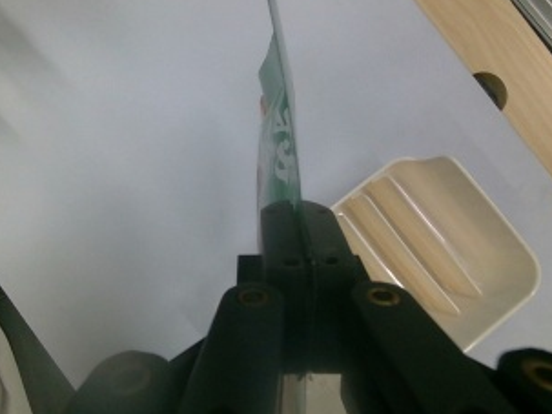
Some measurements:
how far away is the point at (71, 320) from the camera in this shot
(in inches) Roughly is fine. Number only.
15
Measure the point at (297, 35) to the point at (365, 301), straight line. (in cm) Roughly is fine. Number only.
37
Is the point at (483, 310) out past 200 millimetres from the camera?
yes
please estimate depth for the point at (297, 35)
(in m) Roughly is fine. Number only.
0.39
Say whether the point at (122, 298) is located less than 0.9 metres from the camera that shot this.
yes
